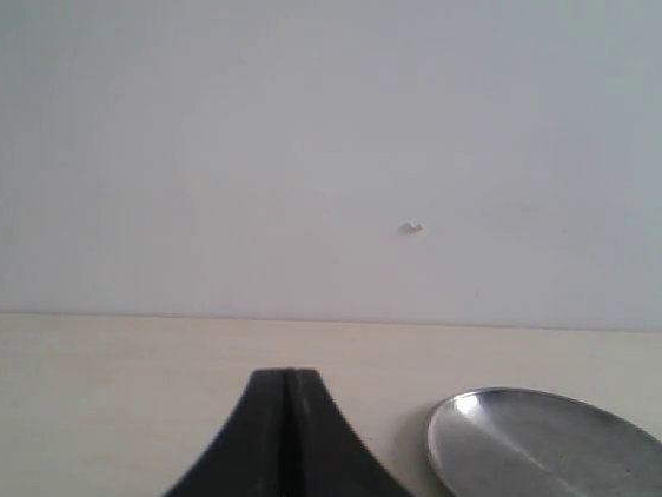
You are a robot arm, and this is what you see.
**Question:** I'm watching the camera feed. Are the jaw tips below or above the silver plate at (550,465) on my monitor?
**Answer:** above

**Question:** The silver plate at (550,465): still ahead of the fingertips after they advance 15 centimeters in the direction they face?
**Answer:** yes

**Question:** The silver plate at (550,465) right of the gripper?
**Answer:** yes

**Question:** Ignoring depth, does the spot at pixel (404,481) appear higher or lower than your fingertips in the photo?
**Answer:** lower

